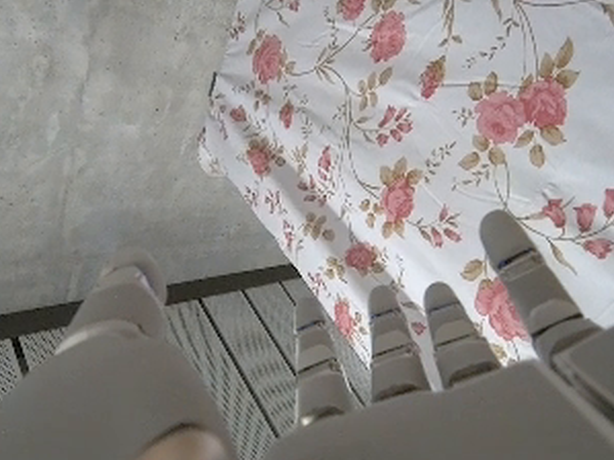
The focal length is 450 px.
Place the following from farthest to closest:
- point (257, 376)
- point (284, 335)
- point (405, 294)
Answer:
point (284, 335), point (257, 376), point (405, 294)

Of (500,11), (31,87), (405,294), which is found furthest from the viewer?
(31,87)

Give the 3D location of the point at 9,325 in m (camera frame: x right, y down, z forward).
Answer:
(-0.782, 0.234, 1.157)

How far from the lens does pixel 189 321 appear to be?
1.443 m

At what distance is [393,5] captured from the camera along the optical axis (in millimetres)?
661

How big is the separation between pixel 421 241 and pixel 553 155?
6.87 inches

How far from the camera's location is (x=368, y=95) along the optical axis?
0.687 meters

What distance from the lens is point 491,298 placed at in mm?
532

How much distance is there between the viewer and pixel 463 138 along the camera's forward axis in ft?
1.888

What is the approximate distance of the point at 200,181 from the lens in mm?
1321

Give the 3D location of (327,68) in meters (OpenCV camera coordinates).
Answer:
(0.031, -0.229, 0.750)

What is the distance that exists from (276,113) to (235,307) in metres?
0.891

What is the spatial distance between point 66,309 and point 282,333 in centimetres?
70.1

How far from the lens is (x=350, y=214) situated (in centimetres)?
71.0

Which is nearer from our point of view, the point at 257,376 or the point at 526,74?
the point at 526,74

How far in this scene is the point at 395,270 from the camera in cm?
65.2

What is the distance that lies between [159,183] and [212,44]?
14.25 inches

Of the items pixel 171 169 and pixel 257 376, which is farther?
pixel 257 376

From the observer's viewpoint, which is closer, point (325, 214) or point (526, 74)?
point (526, 74)

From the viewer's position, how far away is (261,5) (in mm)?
879

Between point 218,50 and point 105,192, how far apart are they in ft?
1.398

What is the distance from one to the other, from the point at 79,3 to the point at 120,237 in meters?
0.565

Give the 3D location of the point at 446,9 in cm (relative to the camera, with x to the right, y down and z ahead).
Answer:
(17.2, -24.7, 60.0)
